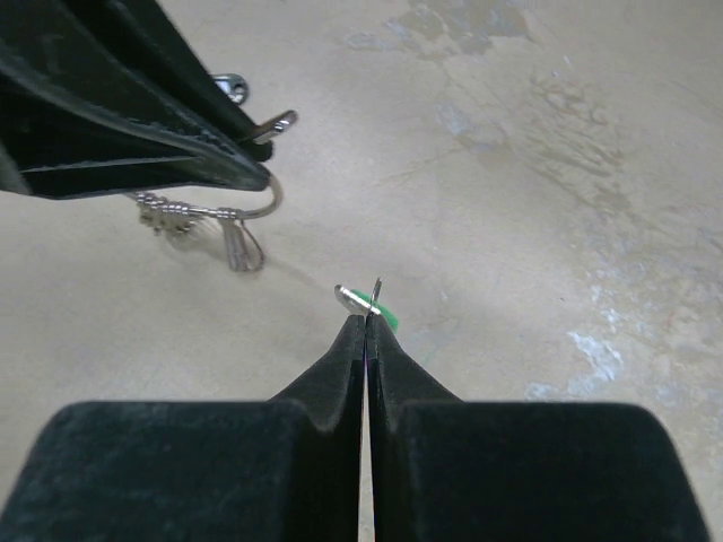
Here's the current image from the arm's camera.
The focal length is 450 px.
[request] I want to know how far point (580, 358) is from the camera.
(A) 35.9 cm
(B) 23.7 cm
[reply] B
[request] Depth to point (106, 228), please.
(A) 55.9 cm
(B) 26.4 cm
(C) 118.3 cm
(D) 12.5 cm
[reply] B
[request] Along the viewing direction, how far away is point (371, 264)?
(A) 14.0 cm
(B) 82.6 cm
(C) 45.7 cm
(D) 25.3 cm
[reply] D
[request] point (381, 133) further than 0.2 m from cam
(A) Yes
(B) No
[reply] A
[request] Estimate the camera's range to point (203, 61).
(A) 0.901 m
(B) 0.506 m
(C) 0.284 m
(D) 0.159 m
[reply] C
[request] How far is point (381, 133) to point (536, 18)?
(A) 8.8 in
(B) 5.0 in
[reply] B
